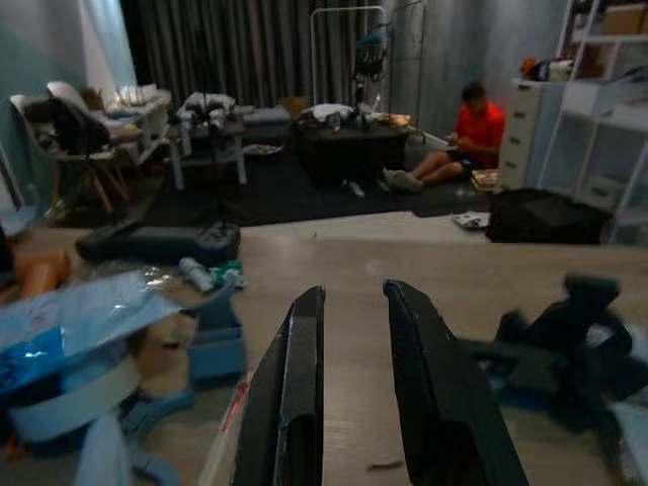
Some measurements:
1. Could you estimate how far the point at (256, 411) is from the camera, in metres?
0.07 metres
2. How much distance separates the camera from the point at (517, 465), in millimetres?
60 millimetres
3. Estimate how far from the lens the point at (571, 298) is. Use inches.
11 inches
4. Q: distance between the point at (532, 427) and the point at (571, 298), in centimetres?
9 centimetres
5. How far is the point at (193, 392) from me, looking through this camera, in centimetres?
32 centimetres
